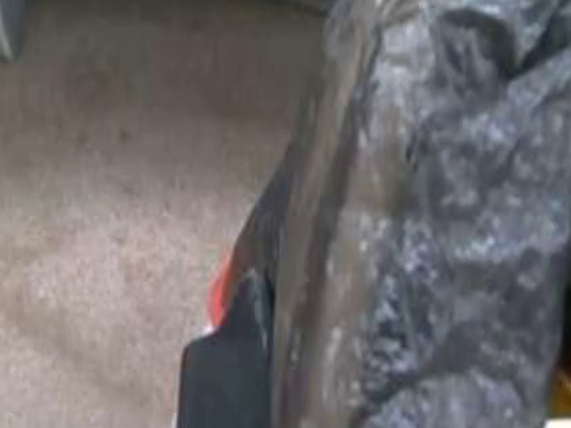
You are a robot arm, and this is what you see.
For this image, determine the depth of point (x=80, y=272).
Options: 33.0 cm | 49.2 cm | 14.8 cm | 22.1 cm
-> 49.2 cm
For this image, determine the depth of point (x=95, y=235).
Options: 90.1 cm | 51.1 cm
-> 51.1 cm
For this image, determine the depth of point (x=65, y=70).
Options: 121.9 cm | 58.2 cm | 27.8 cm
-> 58.2 cm
